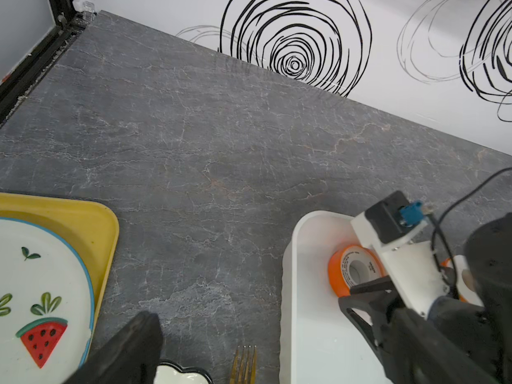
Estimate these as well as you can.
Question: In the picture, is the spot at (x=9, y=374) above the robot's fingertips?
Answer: no

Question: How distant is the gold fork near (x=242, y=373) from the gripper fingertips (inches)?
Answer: 9.6 in

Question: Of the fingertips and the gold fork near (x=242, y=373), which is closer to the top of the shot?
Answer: the fingertips

